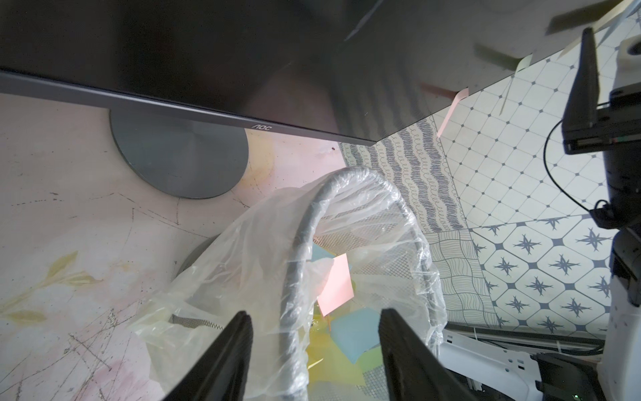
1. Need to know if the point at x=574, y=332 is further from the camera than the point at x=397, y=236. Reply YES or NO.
YES
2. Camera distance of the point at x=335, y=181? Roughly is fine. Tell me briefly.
I'd estimate 166 millimeters.
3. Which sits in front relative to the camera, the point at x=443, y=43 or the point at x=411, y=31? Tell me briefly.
The point at x=411, y=31, it seems.
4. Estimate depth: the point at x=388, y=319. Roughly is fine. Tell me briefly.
88 millimeters.
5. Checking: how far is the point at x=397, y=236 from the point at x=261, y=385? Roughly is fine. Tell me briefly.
Roughly 216 millimeters.
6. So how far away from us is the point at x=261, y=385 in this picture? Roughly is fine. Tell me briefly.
I'd estimate 108 millimeters.
